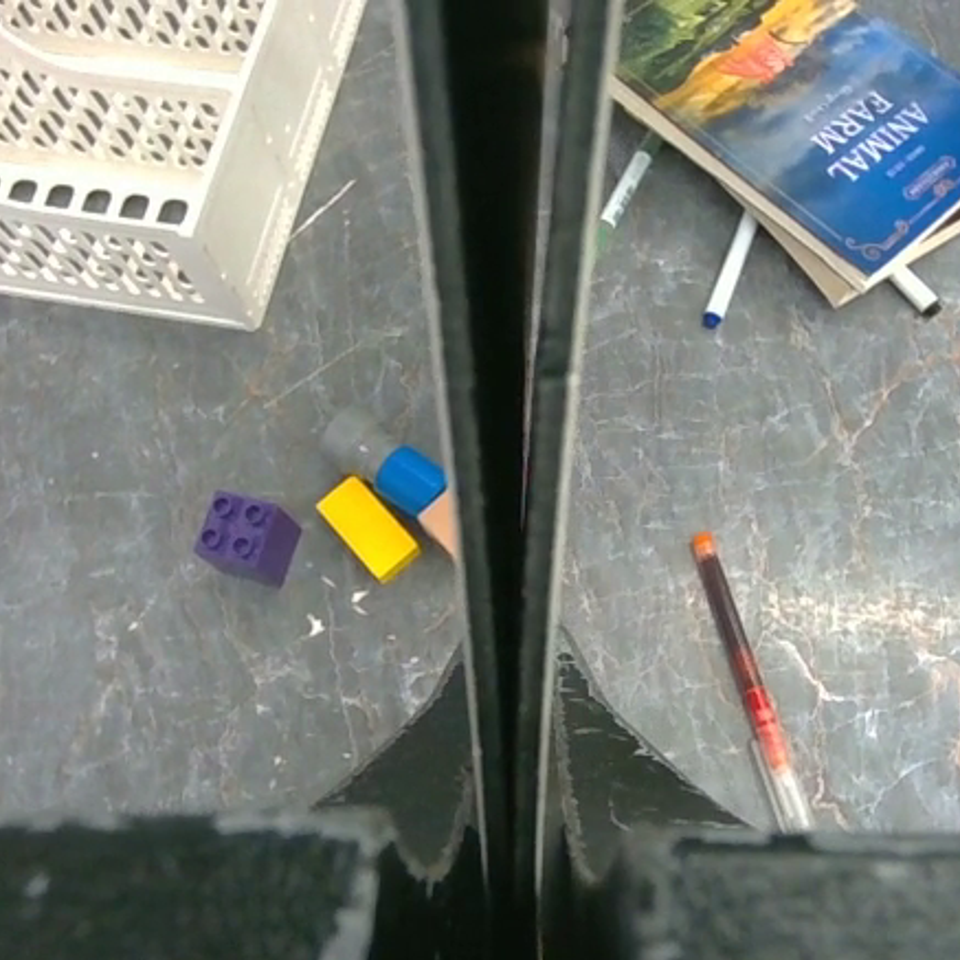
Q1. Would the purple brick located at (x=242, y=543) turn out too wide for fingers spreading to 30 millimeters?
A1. yes

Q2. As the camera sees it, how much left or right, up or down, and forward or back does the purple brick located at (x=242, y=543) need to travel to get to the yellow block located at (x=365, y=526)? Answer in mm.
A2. right by 52 millimeters / up by 8 millimeters / forward by 24 millimeters

